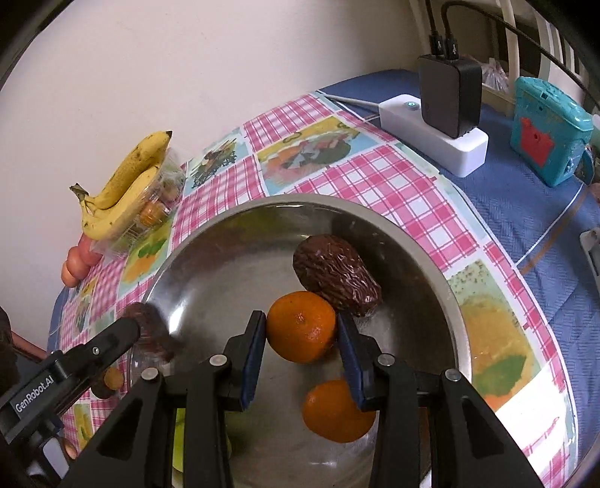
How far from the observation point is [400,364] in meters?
0.074

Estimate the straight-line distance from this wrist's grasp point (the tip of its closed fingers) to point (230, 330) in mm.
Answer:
64

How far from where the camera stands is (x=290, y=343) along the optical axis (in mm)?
109

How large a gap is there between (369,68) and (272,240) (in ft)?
1.326

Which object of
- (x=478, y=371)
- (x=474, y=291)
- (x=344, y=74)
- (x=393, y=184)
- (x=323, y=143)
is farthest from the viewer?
(x=344, y=74)

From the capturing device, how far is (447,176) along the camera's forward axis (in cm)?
15.7

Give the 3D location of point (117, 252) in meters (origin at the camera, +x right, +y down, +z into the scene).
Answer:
(-0.300, -0.009, 0.293)

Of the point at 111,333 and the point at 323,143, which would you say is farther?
the point at 323,143

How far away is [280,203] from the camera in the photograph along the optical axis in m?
0.155

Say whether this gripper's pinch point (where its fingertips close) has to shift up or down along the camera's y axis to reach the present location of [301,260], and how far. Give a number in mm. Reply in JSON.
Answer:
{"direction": "up", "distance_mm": 35}

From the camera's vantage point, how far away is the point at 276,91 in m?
0.321

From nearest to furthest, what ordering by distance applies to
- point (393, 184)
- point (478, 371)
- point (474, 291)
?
point (478, 371) < point (474, 291) < point (393, 184)

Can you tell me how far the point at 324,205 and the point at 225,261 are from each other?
0.094m

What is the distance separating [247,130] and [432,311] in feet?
1.172

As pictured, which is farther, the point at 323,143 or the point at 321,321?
the point at 323,143

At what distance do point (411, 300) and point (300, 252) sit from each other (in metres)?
0.067

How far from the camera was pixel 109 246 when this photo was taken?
266 mm

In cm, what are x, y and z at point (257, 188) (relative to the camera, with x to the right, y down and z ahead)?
(-4.0, -6.8, 21.5)

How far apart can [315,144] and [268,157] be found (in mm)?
61

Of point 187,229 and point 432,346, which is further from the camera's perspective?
point 187,229

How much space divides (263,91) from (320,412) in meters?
0.428

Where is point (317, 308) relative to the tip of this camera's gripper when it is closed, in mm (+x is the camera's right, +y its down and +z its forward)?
(8, -11, -16)

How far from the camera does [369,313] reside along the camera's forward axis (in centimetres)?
11.8

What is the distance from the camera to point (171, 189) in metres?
0.281

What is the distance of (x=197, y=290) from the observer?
7.20 inches

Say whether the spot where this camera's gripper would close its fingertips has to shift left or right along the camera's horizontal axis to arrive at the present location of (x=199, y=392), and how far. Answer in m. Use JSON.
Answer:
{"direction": "left", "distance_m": 0.033}

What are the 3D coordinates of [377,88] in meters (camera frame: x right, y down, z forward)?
(0.124, -0.268, 0.275)
